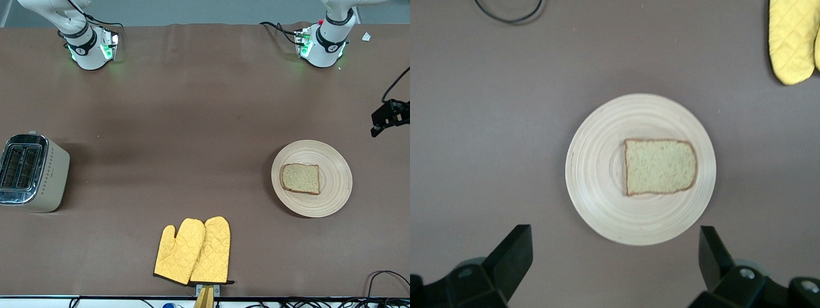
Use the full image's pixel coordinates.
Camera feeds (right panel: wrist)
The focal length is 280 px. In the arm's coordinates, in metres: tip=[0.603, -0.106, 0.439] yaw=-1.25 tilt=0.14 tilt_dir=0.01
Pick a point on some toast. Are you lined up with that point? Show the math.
Toast: pixel (660, 167)
Spot straight below the gripper: (620, 173)
Offset right in the image ≈ 0.080 m
Offset up in the image ≈ 0.012 m
Image right, in the arm's axes = (cos(yaw), sin(yaw)) = (cos(-1.25), sin(-1.25)) = (0.315, -0.949)
Image up, in the arm's axes = (-sin(yaw), cos(yaw)) = (0.949, 0.315)
Move = offset right × image right + offset up × image up = 0.080 × (0.315, -0.949) + 0.012 × (0.949, 0.315) = (0.037, -0.072) m
New position = tip + move = (0.603, -0.106) + (0.037, -0.072) = (0.640, -0.178) m
Distance to move = √(0.037² + (-0.072)²) = 0.081 m
Lined up (within 0.02 m)? 0.081 ≥ 0.02, so no
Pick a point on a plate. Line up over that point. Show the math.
Plate: pixel (594, 176)
Spot straight below the gripper: (620, 173)
Offset right in the image ≈ -0.054 m
Offset up in the image ≈ -0.003 m
Image right, in the arm's axes = (cos(yaw), sin(yaw)) = (cos(-1.25), sin(-1.25)) = (0.315, -0.949)
Image up, in the arm's axes = (-sin(yaw), cos(yaw)) = (0.949, 0.315)
Move = offset right × image right + offset up × image up = -0.054 × (0.315, -0.949) + (-0.003) × (0.949, 0.315) = (-0.020, 0.050) m
New position = tip + move = (0.603, -0.106) + (-0.020, 0.050) = (0.583, -0.056) m
Distance to move = √((-0.020)² + 0.050²) = 0.054 m
Already lined up (within 0.02 m)? 0.054 ≥ 0.02, so no
